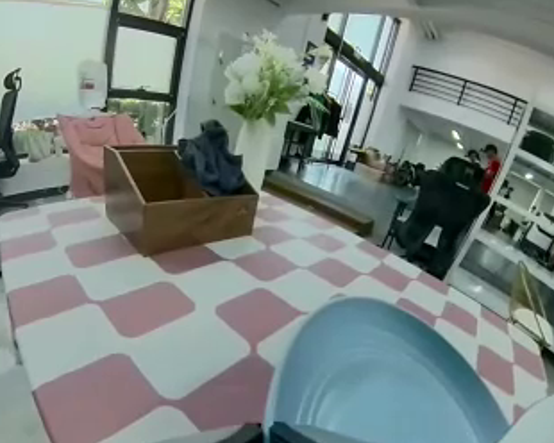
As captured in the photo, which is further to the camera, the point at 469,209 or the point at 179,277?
the point at 469,209

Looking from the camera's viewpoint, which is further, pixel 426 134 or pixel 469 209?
pixel 426 134

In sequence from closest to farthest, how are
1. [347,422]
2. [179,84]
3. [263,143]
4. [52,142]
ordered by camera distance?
[347,422] → [263,143] → [52,142] → [179,84]

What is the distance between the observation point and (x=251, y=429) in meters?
0.083

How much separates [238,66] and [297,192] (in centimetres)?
303.7

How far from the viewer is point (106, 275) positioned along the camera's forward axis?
269mm

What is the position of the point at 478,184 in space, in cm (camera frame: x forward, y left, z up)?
(163.0, -133.3, 30.5)

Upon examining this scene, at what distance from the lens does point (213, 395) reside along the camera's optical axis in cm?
16.8

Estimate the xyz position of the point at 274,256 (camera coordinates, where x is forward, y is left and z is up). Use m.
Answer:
(0.404, 0.004, -0.052)

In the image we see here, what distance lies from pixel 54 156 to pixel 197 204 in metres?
2.899

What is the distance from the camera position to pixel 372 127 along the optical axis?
6.057 meters

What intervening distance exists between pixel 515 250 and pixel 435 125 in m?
4.196

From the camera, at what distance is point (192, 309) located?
252 mm

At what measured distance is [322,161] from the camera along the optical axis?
560.1 centimetres

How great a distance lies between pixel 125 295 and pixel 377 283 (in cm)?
35.7

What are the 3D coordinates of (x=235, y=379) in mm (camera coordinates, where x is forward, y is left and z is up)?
(186, 33, -124)

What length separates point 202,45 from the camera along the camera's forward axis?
2904mm

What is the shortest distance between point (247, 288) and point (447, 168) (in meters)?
1.916

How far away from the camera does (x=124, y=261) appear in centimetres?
30.2

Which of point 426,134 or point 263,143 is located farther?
point 426,134

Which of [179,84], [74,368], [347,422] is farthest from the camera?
[179,84]

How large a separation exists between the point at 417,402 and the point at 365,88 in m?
6.302

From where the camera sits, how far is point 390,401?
5.83 inches
